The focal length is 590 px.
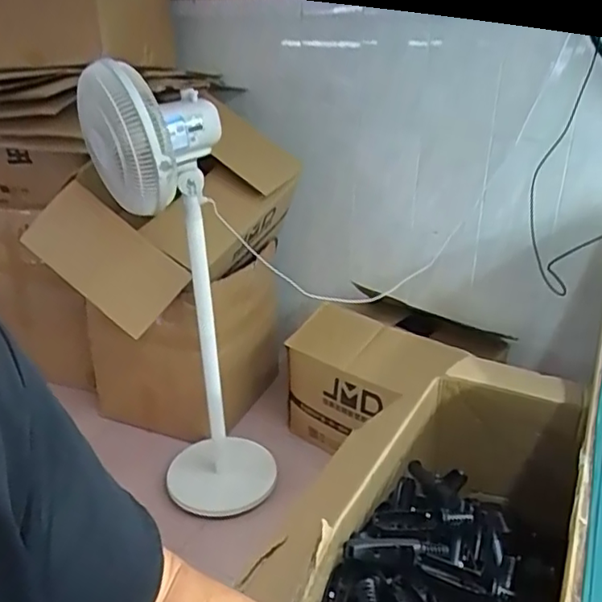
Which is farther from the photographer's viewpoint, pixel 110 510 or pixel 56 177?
pixel 56 177

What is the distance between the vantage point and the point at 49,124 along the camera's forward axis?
1468 millimetres

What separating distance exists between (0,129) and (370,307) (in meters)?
1.120

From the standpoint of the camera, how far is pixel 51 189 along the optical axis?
5.946 ft

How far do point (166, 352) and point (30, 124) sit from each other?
27.01 inches

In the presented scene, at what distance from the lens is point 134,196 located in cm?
113.1

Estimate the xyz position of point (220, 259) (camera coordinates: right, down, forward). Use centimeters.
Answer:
(-22.3, -11.5, 163.8)

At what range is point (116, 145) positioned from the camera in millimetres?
1096

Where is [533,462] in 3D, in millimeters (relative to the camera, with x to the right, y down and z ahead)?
(363, 251, 917)

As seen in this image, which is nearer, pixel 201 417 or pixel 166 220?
pixel 166 220

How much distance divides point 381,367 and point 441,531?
1.060m

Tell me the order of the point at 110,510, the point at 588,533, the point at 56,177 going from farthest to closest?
the point at 56,177, the point at 588,533, the point at 110,510

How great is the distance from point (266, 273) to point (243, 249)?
0.104m

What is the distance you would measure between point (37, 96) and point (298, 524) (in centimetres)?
131.9

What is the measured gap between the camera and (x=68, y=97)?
1.435m

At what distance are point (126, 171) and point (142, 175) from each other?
0.037 m

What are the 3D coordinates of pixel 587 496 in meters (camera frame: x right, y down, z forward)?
(0.246, 0.168, 0.507)

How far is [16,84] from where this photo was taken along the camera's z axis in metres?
1.525

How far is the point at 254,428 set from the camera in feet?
7.045

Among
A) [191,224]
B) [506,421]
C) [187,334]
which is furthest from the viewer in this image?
[187,334]

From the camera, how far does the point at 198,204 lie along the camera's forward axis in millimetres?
1284

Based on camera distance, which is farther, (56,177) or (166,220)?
(56,177)

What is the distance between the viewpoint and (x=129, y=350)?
173.9 centimetres
